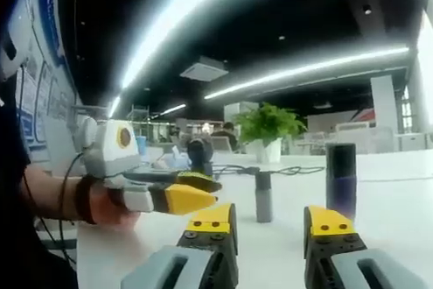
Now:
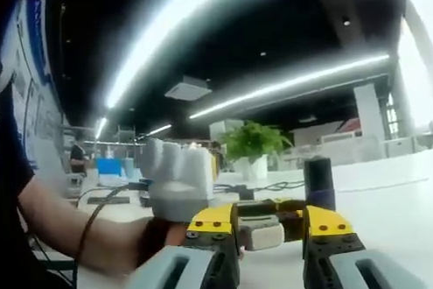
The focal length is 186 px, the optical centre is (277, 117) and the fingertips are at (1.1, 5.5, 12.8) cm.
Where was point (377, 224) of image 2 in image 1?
[384, 218]
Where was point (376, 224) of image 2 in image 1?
[383, 218]
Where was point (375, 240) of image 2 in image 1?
[376, 237]
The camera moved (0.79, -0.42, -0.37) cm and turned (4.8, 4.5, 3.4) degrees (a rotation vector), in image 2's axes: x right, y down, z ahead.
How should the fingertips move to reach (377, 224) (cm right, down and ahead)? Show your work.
Same point in image 1: (384, 218)
Lens distortion: too large to triangulate
Estimated depth ≈ 23.3 cm
Right of the camera ≈ 16.4 cm
Down from the camera ≈ 17.4 cm
From the fingertips = (right, down, depth) - fingertips = (16.4, 17.4, 23.3) - (1.1, 5.5, 12.8) = (15.3, 11.9, 10.5) cm
Would closing now pinch that exact spot? no
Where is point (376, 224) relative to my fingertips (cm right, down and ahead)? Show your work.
Same point in image 1: (383, 218)
Lens distortion: too large to triangulate
Estimated depth ≈ 23.3 cm
Right of the camera ≈ 16.2 cm
Down from the camera ≈ 17.4 cm
From the fingertips = (right, down, depth) - fingertips = (16.2, 17.4, 23.3) - (1.1, 5.5, 12.8) = (15.1, 11.9, 10.5) cm
Would closing now pinch that exact spot? no
